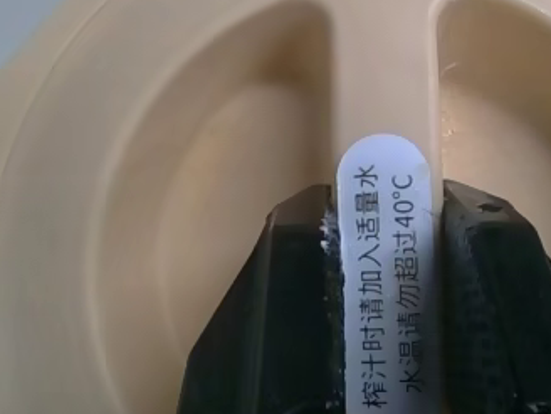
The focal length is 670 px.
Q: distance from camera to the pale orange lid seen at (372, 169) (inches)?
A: Approx. 3.6 inches.
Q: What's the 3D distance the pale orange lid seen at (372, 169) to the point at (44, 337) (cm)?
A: Approx. 5.3 centimeters.
